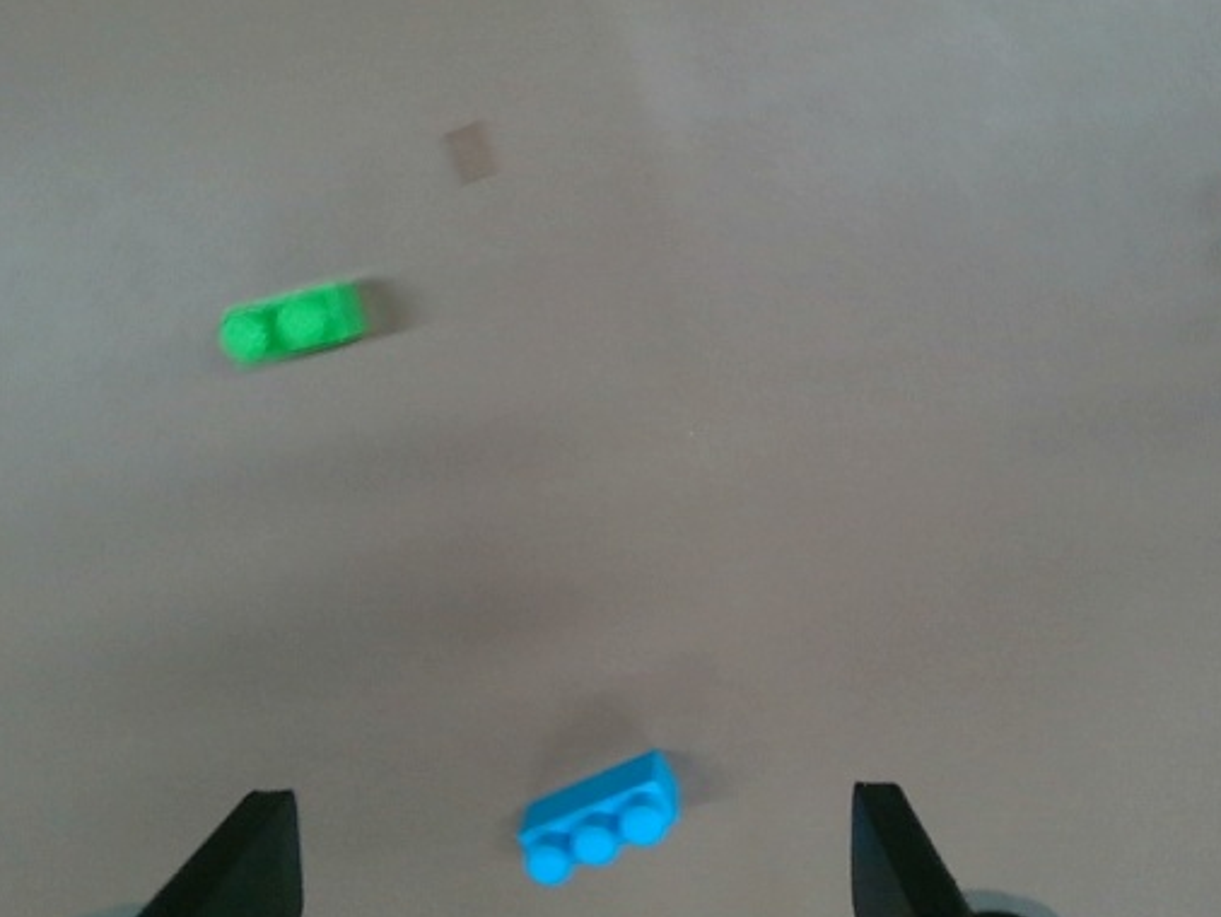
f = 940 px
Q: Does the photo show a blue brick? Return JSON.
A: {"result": true}
